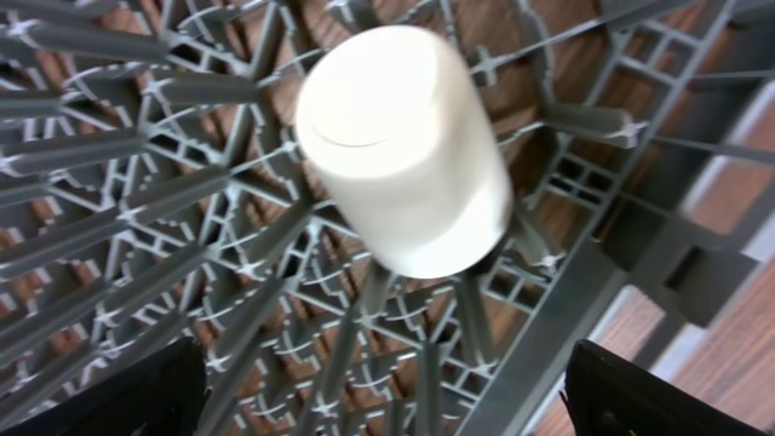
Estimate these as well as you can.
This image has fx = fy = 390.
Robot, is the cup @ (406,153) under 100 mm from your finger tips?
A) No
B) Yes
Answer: B) Yes
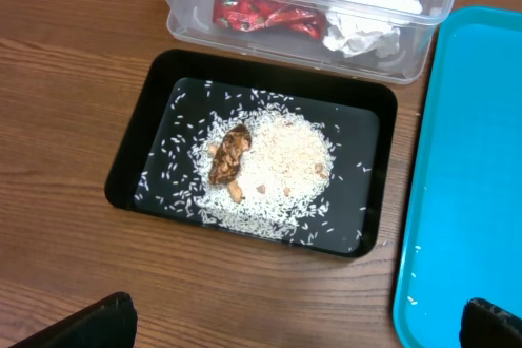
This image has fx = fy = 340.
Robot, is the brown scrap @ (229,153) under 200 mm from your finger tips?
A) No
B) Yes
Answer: A) No
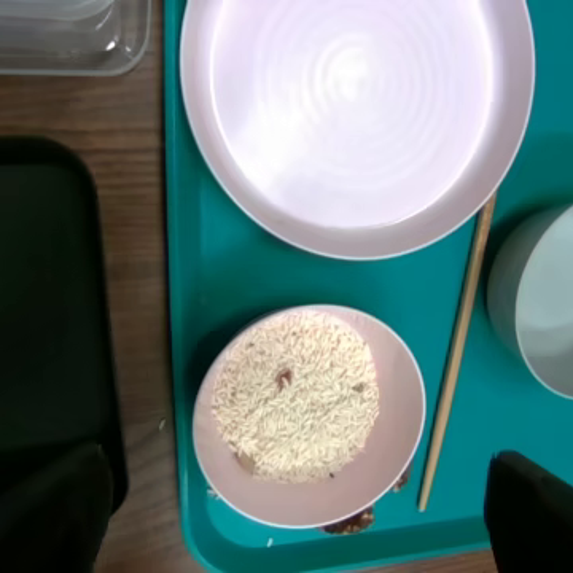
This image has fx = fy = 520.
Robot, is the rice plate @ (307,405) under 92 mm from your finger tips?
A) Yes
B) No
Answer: B) No
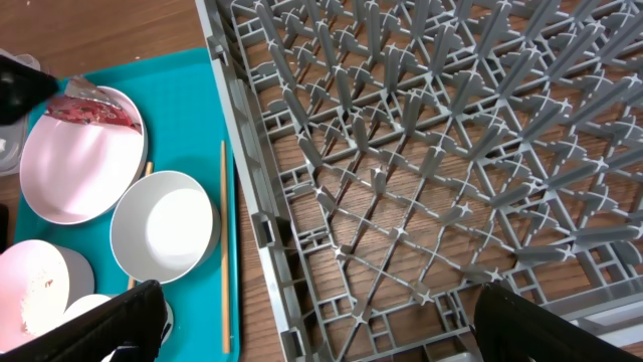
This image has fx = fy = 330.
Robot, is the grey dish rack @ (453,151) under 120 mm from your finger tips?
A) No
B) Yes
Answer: A) No
